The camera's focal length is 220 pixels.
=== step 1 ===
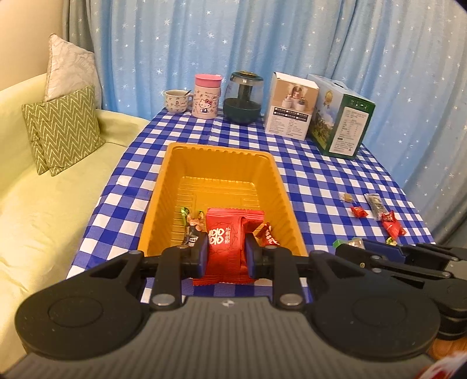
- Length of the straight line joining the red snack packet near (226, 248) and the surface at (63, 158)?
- ~43.7 inches
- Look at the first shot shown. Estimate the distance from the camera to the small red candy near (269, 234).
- ~12.9 inches
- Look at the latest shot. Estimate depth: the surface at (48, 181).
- ~31.2 inches
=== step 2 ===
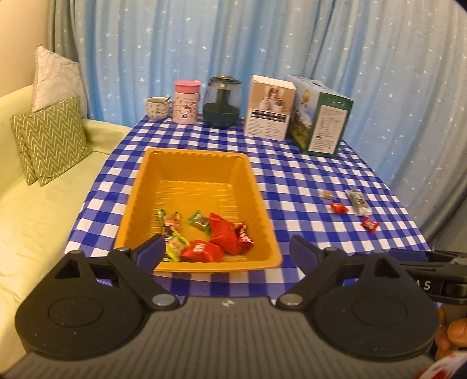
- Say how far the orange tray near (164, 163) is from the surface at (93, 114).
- ~42.5 inches
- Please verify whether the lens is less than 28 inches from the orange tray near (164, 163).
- yep
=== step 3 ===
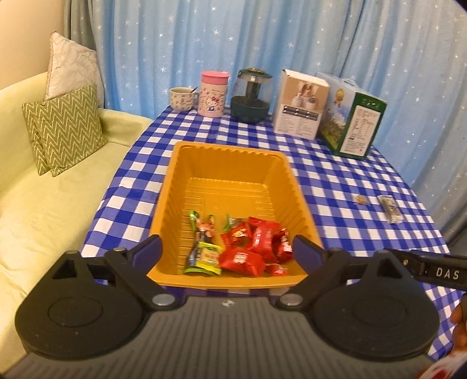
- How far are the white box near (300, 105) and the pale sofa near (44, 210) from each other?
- ~40.5 inches
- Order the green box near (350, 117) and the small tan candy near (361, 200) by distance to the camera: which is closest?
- the small tan candy
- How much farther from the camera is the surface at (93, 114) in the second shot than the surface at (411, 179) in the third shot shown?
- 10.3 inches
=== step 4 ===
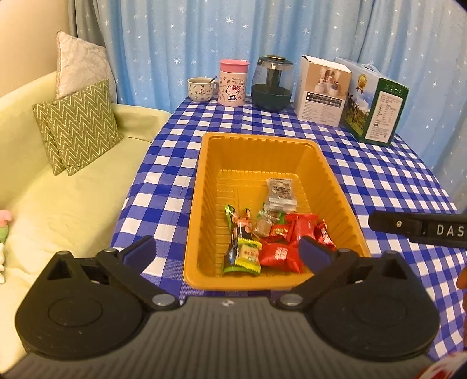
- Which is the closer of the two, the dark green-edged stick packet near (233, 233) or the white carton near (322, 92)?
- the dark green-edged stick packet
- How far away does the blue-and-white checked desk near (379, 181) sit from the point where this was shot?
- ~16.4 inches
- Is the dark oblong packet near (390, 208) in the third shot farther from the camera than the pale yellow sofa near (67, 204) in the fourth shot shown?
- nope
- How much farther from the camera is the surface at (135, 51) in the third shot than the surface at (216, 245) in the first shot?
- 30.9 inches
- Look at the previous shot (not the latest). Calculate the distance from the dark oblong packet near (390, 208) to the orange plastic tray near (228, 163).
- ~15.4 inches
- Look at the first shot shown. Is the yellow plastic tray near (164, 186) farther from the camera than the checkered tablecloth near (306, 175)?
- nope
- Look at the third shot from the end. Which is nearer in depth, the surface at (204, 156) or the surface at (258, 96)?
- the surface at (204, 156)
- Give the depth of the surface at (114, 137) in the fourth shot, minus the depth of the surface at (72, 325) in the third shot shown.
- 38.9 inches
